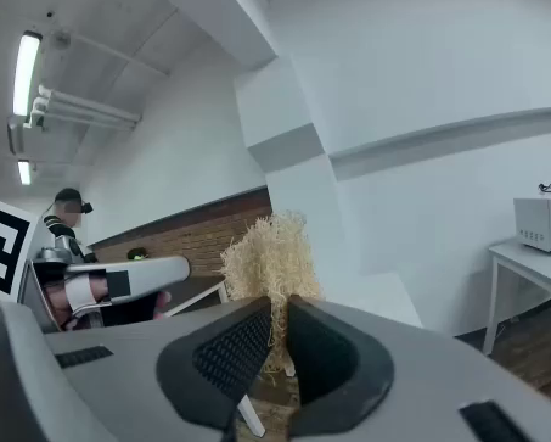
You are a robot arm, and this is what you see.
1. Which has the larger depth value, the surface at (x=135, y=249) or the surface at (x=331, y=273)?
the surface at (x=135, y=249)
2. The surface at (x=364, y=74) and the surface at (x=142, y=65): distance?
200.1 centimeters
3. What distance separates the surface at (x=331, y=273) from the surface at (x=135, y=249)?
225.2 centimeters
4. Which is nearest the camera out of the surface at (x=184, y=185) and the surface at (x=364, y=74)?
the surface at (x=364, y=74)
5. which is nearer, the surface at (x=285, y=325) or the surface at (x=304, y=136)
the surface at (x=285, y=325)
